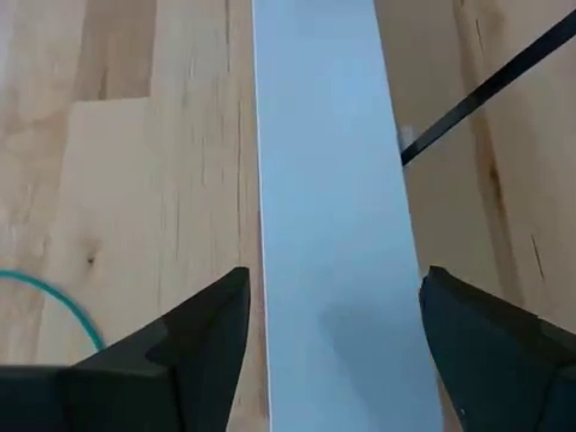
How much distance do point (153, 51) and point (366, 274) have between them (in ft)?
0.618

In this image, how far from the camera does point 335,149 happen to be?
0.136 meters

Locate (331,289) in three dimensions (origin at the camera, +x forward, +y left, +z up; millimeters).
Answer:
(119, -13, -23)

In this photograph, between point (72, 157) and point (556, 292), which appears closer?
point (556, 292)

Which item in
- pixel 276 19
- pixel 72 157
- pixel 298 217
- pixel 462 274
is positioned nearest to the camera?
pixel 298 217

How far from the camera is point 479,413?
2.97 inches

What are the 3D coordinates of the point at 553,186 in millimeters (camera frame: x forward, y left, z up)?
(186, -131, 15)

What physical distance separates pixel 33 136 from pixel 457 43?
0.242 m

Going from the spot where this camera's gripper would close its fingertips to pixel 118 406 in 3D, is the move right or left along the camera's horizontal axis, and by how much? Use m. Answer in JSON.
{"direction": "left", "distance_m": 0.032}

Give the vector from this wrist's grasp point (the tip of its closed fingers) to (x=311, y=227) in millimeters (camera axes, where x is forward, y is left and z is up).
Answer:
(17, 5, 16)

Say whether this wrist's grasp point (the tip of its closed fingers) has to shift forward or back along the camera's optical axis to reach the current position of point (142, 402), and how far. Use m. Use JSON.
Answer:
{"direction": "back", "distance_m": 0.060}

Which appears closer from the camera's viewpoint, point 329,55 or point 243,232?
point 329,55

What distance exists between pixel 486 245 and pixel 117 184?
0.614ft

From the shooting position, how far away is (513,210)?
0.606 ft

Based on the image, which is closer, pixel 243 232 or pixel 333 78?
pixel 333 78

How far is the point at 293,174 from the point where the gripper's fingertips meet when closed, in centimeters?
4.3

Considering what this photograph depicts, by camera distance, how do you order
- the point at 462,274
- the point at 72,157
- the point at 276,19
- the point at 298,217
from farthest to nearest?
the point at 72,157
the point at 462,274
the point at 276,19
the point at 298,217

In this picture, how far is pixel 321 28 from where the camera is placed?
15.1 cm

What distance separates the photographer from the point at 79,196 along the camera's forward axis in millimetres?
204

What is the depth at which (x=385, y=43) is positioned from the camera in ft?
0.715

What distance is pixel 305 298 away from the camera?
0.389 ft

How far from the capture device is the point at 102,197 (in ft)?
0.665

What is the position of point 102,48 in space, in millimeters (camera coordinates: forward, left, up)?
(232, 110, 99)

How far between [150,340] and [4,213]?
0.189m

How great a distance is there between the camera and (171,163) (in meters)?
0.205

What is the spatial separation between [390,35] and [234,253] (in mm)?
151

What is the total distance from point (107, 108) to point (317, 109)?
13.8cm
